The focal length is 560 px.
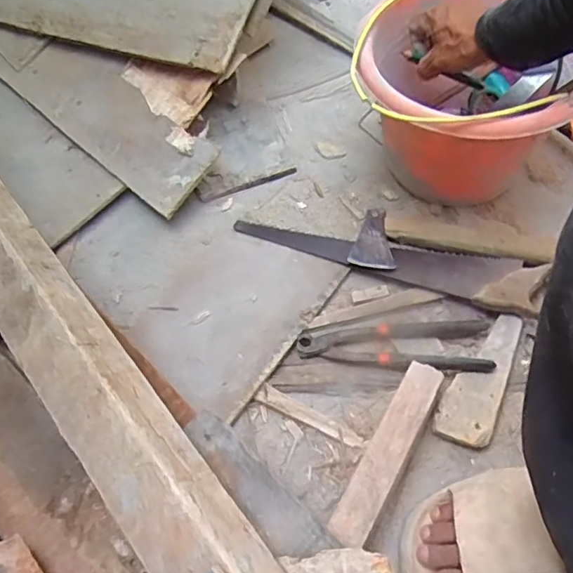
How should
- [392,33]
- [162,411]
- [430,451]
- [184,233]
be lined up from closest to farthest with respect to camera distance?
1. [162,411]
2. [430,451]
3. [392,33]
4. [184,233]

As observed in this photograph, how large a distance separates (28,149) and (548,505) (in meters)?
0.84

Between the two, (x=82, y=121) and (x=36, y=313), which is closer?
(x=36, y=313)

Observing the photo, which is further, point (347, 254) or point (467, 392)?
point (347, 254)

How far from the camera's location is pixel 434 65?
64.9 centimetres

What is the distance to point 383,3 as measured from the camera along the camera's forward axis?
646 mm

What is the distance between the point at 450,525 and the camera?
539mm

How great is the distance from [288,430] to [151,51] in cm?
58.6

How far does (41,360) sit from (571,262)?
39.9cm

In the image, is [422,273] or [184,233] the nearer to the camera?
[422,273]

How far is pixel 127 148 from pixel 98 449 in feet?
1.73

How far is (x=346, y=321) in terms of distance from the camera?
2.242ft

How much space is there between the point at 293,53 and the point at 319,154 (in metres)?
0.23

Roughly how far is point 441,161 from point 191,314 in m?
0.35

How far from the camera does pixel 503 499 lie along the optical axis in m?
0.52

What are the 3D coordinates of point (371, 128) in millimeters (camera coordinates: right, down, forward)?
(131, -243, 850)

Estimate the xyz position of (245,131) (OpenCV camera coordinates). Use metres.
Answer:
(-0.062, -0.233, 0.838)

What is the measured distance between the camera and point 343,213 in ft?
2.53

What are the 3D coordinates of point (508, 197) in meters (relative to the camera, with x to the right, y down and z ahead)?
(0.306, -0.123, 0.762)

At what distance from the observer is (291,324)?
0.68 m

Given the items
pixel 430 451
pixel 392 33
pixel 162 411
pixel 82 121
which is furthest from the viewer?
pixel 82 121

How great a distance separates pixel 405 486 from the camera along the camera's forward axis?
0.59 metres

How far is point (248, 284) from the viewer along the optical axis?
71.7cm
